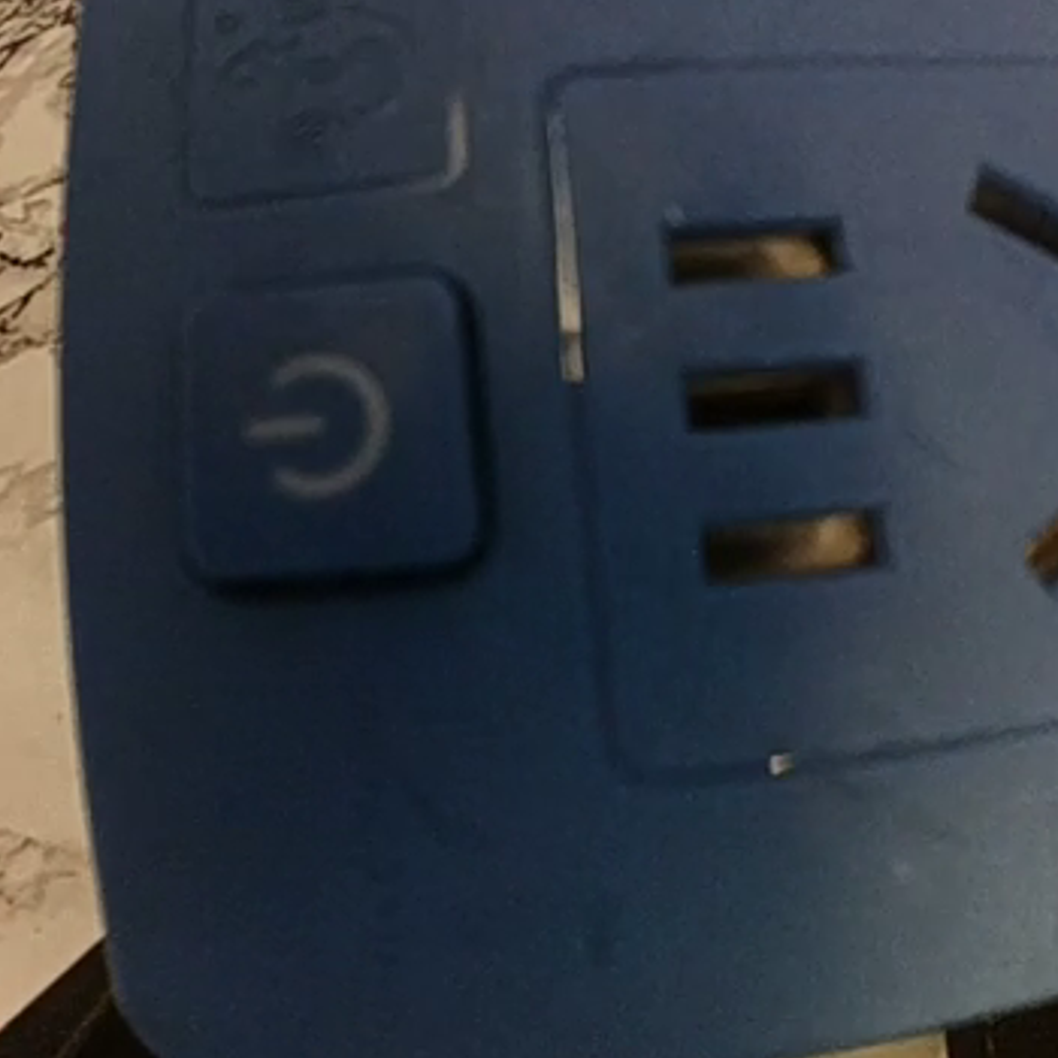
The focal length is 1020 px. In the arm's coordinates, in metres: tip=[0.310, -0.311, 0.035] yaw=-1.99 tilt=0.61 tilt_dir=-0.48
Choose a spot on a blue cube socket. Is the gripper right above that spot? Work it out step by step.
Blue cube socket: at (684, 512)
Spot straight below the gripper: (574, 869)
Error right in the picture ≈ 0.003 m
Error up in the picture ≈ 0.040 m
Picture right, in the arm's axes = (cos(yaw), sin(yaw)) = (cos(-1.99), sin(-1.99)) = (-0.407, -0.913)
Picture up, in the arm's axes = (-sin(yaw), cos(yaw)) = (0.913, -0.407)
Move = error right × picture right + error up × picture up = 0.003 × (-0.407, -0.913) + 0.040 × (0.913, -0.407) = (0.035, -0.019) m
Target = tip + move = (0.310, -0.311) + (0.035, -0.019) = (0.345, -0.330) m
Length of the move = √(0.035² + (-0.019)²) = 0.040 m
Lined up (within 0.02 m)? 0.040 ≥ 0.02, so no
